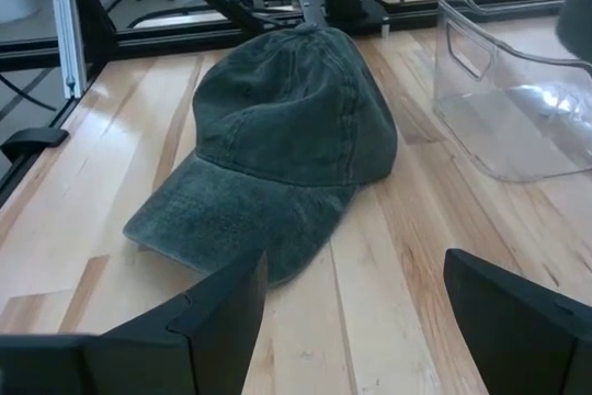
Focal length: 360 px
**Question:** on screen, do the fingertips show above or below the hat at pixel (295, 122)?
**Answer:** below

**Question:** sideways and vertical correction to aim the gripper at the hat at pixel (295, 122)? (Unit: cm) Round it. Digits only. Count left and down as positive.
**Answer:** 3, -2

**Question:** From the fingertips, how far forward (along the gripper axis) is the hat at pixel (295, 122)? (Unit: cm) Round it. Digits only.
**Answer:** 16

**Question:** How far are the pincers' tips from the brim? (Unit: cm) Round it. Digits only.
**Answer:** 14

